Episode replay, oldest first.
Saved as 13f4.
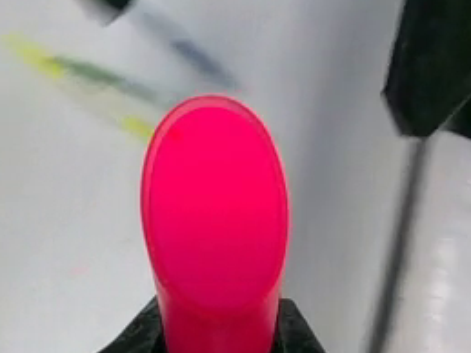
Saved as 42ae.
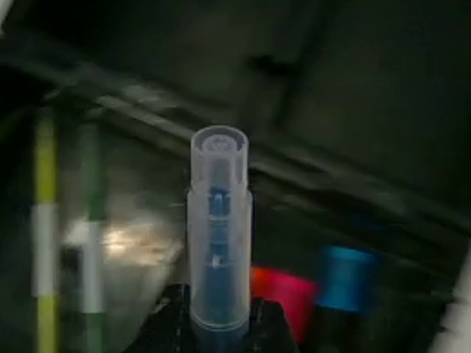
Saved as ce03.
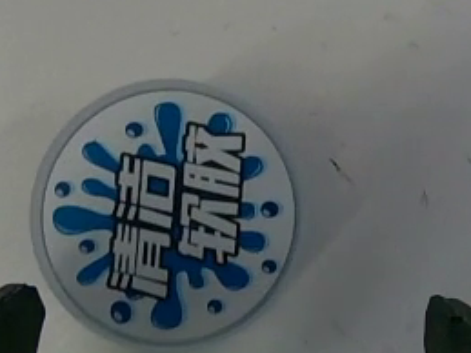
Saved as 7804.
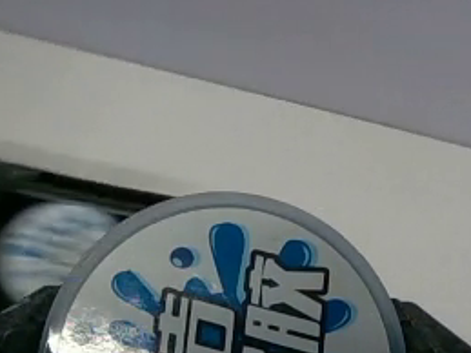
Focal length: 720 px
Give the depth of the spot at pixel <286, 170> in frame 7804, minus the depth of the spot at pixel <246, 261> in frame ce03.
31.7 cm.
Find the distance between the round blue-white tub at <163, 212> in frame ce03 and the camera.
Roughly 16.5 cm.
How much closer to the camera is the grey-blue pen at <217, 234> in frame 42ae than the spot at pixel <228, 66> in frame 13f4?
36.0 cm.
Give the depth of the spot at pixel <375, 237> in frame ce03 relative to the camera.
Roughly 23.1 cm.
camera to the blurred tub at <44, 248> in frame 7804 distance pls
Roughly 37.5 cm.
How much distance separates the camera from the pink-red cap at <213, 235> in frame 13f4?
Roughly 8.4 cm.
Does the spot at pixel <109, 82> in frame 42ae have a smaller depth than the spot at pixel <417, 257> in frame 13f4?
Yes.
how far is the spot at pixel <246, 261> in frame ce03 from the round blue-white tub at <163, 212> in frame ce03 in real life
Roughly 2.2 cm.
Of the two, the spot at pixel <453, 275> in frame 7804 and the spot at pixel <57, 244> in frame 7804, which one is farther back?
The spot at pixel <453, 275> in frame 7804.
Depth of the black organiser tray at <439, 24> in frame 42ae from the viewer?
Roughly 40.7 cm.
